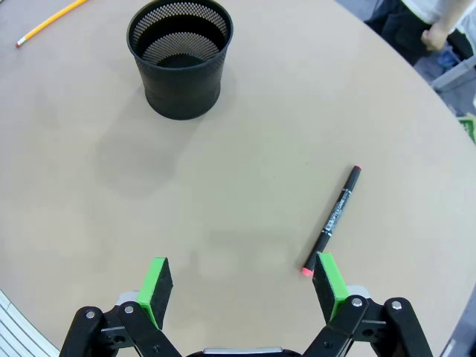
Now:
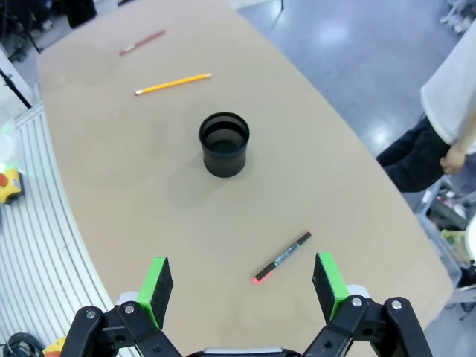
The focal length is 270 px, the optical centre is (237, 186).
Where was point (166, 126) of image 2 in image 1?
[71, 70]
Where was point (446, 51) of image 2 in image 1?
out of view
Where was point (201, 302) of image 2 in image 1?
[234, 337]
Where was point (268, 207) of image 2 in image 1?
[283, 145]
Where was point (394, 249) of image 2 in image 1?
[447, 159]
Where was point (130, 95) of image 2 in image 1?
[10, 52]
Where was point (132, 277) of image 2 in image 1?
hidden
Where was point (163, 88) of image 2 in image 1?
[54, 21]
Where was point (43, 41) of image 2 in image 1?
out of view
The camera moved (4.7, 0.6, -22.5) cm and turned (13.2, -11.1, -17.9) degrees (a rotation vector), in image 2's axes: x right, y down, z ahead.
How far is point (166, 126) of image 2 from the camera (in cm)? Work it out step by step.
In image 1: (71, 70)
Lens distortion: too large to triangulate
Depth ≈ 54.2 cm
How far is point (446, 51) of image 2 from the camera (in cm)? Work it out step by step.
In image 1: out of view, so can't triangulate
Depth ≈ 218.1 cm
